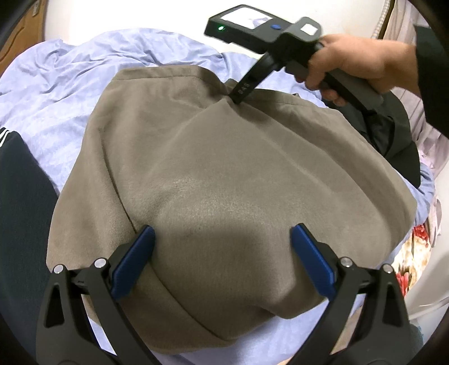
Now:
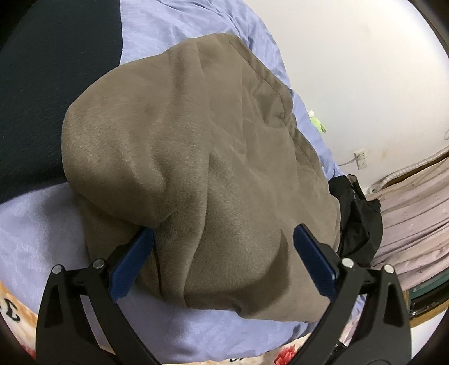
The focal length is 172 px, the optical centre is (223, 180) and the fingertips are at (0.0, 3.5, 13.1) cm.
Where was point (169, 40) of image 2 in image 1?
[80, 132]
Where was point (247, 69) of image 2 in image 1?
[153, 82]
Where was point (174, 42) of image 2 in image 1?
[84, 130]
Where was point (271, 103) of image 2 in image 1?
[195, 89]
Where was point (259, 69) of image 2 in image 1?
[162, 73]
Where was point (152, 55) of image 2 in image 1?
[76, 160]
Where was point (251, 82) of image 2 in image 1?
[164, 89]
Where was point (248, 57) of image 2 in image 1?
[145, 74]
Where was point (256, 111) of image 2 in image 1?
[189, 107]
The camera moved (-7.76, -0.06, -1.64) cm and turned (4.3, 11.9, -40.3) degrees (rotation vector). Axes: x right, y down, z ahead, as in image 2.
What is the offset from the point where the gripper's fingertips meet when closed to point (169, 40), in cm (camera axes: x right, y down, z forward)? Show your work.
Match in image 1: (80, 132)
Lens distortion: too large to triangulate
Depth ≈ 17.2 cm
Right of the camera ≈ -7.5 cm
Down from the camera ≈ -19.7 cm
From the fingertips = (right, down, depth) - fingertips = (-7.5, -19.7, 17.2) - (0.0, 3.5, 13.1) = (-7.5, -23.2, 4.1) cm
Between the fingers? no
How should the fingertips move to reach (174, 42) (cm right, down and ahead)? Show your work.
Match in image 1: (84, 130)
Lens distortion: too large to triangulate
Depth ≈ 17.7 cm
Right of the camera ≈ -6.8 cm
Down from the camera ≈ -19.5 cm
From the fingertips = (right, down, depth) - fingertips = (-6.8, -19.5, 17.7) - (0.0, 3.5, 13.1) = (-6.8, -23.0, 4.6) cm
Between the fingers? no
